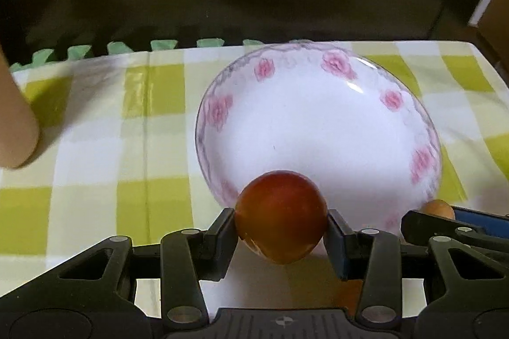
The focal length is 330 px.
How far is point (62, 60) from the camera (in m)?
0.278
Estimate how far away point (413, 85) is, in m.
0.317
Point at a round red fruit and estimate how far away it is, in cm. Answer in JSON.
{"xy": [281, 216], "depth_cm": 13.3}
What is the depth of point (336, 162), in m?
0.254
